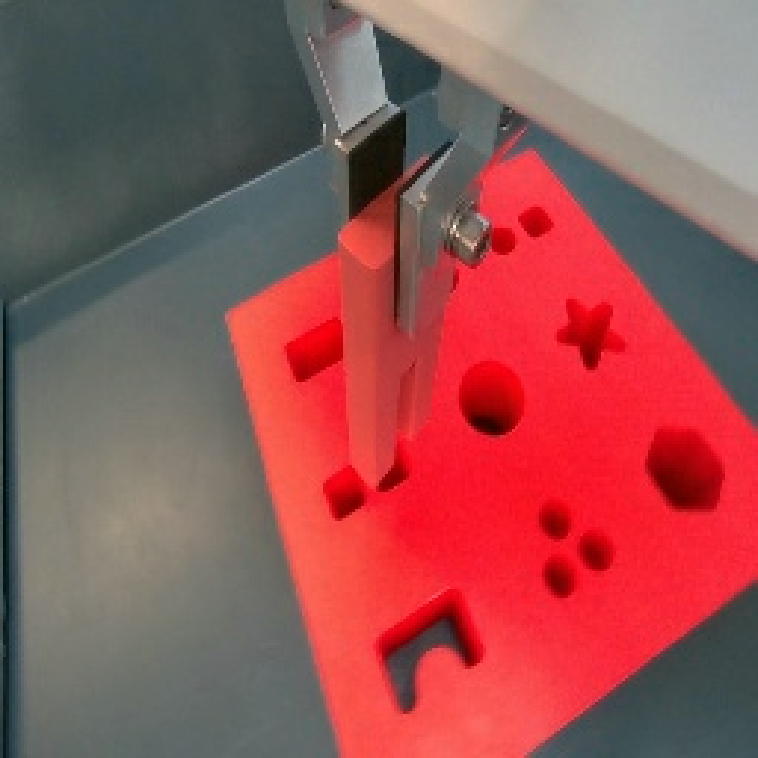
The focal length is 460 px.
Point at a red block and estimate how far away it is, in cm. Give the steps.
Pixel: (578, 492)
Edges: (294, 576), (697, 361)
Size in pixels = sqrt((697 - 294)**2 + (576 - 361)**2) = 457 px
Actual size ~ 22.5 cm
Depth = focal length * actual size / size in pixels = 460 * 22.5 / 457 = 22.6 cm
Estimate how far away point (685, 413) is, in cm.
23.4
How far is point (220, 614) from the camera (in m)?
0.265
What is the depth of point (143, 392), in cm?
33.2
